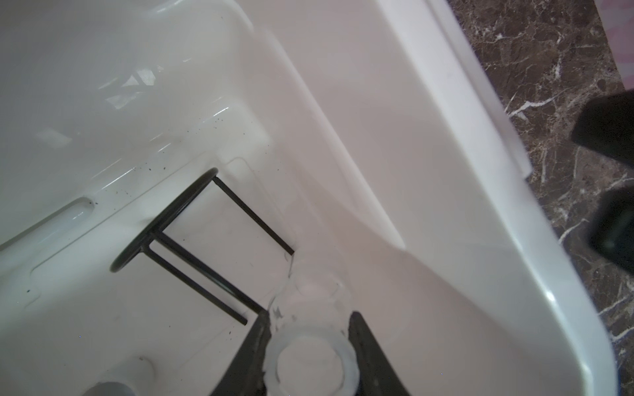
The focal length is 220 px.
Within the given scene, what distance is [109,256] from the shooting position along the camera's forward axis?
190 mm

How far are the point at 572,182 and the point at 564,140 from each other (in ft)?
0.17

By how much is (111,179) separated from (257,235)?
0.13 metres

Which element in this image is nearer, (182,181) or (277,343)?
(277,343)

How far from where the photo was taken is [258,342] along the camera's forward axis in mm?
75

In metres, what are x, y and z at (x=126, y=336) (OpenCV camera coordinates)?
(-0.159, 0.114, 0.194)

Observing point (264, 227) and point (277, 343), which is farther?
point (264, 227)

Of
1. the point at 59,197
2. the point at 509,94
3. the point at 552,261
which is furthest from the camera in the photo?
the point at 509,94

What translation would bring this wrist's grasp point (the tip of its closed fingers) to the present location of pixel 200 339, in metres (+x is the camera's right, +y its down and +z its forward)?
(-0.099, 0.071, 0.111)

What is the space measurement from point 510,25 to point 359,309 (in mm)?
364

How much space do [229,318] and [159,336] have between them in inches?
2.39

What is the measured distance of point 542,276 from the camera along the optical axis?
6.1cm

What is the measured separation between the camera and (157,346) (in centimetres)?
19.8

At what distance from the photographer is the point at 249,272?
8.41 inches

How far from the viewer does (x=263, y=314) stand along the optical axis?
0.09 metres

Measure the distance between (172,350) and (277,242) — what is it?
12.8 centimetres

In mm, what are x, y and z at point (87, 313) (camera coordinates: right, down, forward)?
(-187, 92, 188)

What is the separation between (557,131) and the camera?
0.940 ft

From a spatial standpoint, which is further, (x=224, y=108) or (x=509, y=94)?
(x=509, y=94)

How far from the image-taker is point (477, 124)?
0.06 meters

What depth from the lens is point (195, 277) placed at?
205 millimetres

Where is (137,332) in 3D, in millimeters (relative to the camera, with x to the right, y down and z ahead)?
(-151, 112, 195)

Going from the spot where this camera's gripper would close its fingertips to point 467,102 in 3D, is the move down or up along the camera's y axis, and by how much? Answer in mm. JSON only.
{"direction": "up", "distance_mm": 73}

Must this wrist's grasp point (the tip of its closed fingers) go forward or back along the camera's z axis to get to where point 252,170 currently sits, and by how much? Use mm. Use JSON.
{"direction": "forward", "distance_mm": 119}

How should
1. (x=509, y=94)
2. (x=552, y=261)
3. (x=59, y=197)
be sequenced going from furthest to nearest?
(x=509, y=94), (x=59, y=197), (x=552, y=261)

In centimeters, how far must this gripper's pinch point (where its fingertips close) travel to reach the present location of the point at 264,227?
13.1

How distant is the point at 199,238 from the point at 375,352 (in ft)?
0.60
